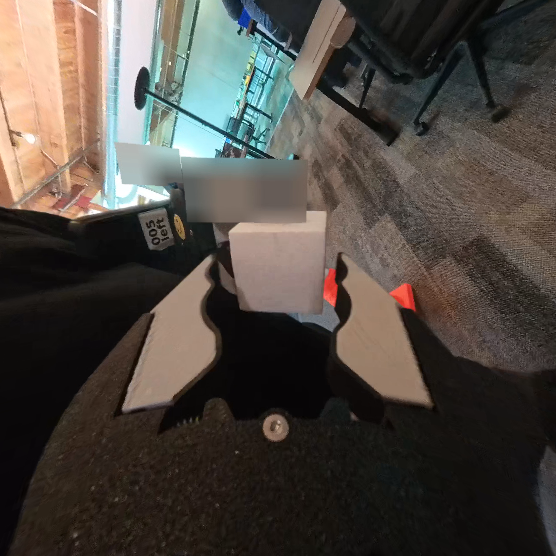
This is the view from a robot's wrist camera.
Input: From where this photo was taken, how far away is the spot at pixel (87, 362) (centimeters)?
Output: Roughly 17.2 cm.
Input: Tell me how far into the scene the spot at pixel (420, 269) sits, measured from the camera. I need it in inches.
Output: Roughly 44.6 in.
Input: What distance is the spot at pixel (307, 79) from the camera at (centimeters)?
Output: Roughly 128.8 cm.
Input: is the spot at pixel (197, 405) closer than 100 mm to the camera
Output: Yes.
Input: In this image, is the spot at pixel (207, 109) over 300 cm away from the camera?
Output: Yes.
